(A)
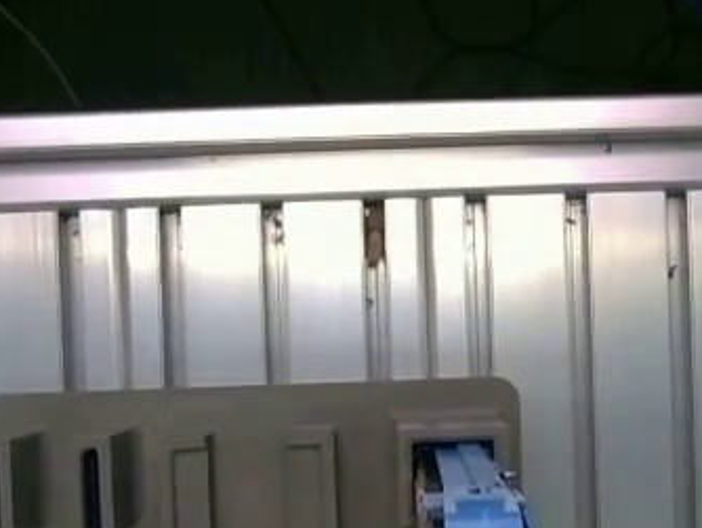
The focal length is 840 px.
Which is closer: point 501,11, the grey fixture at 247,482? the grey fixture at 247,482
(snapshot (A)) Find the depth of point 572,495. 317 mm
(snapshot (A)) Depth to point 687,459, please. 317 mm
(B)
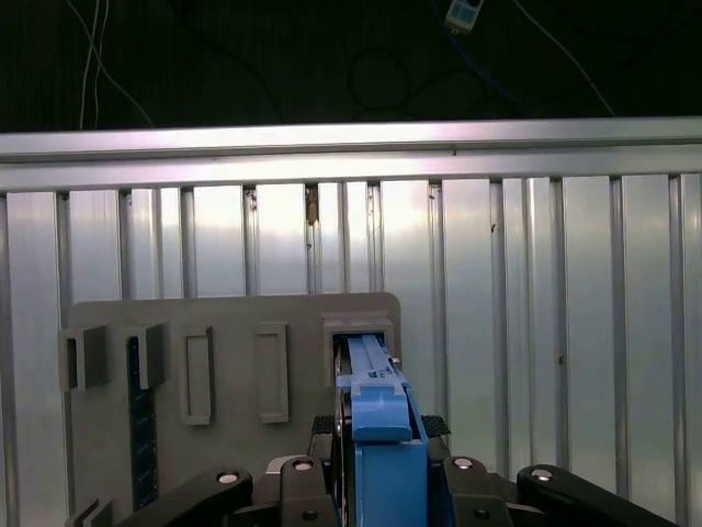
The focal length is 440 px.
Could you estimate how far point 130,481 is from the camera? 242 mm
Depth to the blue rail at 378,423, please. 128 mm
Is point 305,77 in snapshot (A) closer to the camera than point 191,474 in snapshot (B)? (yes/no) no
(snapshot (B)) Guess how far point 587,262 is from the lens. 284 mm
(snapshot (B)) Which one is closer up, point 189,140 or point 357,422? point 357,422
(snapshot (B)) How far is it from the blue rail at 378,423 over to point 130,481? 189 mm
